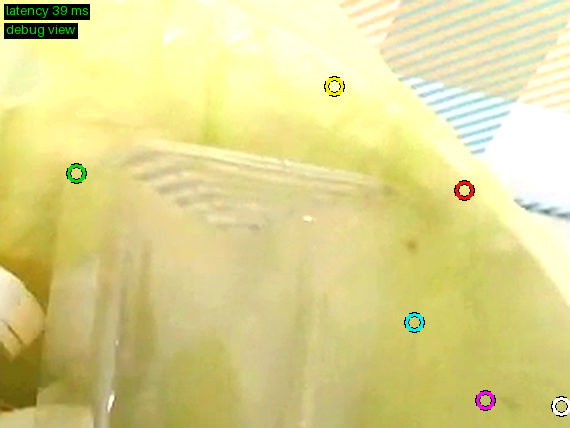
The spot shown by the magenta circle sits 7.1 in from the camera.
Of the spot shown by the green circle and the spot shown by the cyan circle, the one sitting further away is the spot shown by the green circle.
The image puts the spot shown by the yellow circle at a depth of 6.8 in.
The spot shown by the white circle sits 6.3 in from the camera.
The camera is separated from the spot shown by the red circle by 6.6 in.
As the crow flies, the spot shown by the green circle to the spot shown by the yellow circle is 3.7 in.
